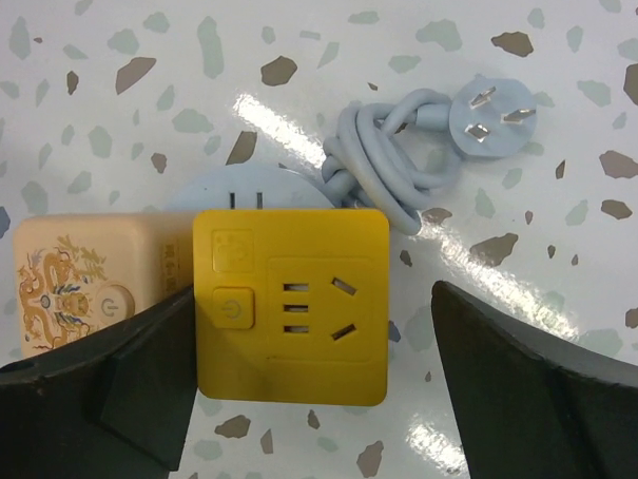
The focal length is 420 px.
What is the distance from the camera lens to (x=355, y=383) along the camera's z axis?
0.396ft

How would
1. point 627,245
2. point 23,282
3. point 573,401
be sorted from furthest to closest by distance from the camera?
1. point 627,245
2. point 23,282
3. point 573,401

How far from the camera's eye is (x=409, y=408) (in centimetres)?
21.0

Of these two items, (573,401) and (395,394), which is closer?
(573,401)

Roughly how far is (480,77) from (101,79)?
0.20 meters

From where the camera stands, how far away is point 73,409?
6.9 centimetres

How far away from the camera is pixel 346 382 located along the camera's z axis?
0.397ft

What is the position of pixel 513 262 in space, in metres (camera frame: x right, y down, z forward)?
(0.095, 0.011, 0.201)

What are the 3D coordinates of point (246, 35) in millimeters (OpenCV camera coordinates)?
(-38, -106, 215)

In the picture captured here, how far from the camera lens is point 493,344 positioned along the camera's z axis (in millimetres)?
95

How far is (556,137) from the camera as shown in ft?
0.64

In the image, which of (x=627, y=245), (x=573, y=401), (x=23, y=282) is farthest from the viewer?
(x=627, y=245)

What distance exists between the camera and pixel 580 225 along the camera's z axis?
0.643 ft

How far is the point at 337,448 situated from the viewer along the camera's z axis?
215 millimetres

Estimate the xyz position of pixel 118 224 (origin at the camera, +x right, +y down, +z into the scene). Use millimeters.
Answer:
(-63, -5, 132)

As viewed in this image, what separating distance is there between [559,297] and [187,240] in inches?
6.83

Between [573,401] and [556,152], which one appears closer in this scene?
[573,401]

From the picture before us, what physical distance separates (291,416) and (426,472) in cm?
7.5

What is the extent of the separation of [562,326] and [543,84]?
0.12 metres

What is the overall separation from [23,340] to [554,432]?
0.518 feet

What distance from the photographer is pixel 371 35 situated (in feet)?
0.68

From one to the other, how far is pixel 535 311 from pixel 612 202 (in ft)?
0.21
